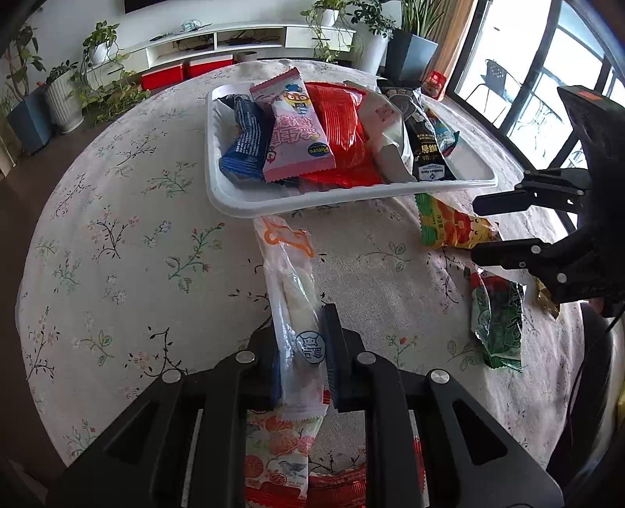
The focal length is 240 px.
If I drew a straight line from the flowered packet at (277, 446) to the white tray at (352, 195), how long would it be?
Approximately 0.14 meters.
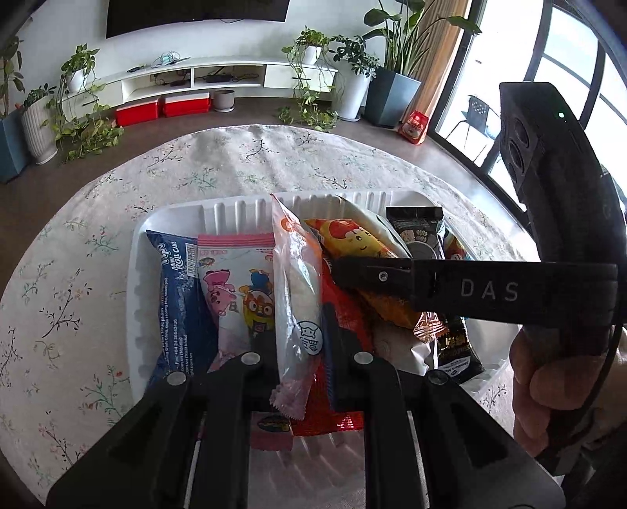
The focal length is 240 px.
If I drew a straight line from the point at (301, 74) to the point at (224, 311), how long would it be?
Approximately 1.80 meters.
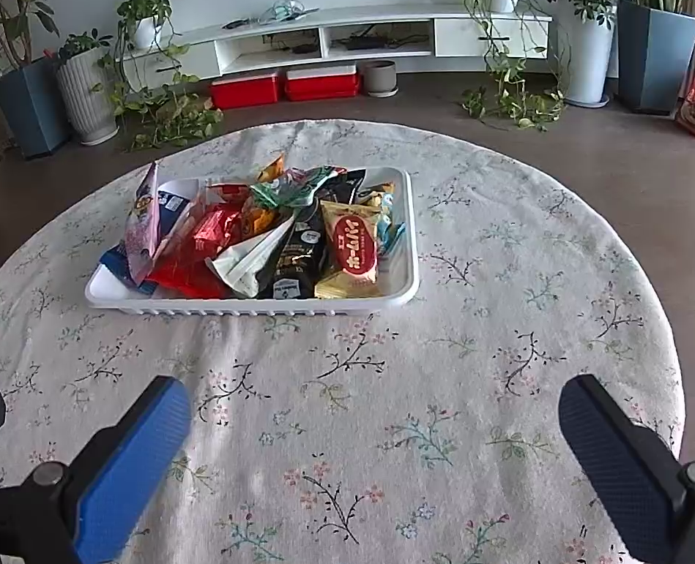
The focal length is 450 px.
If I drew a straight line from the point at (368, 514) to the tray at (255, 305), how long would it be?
Approximately 0.16 meters.
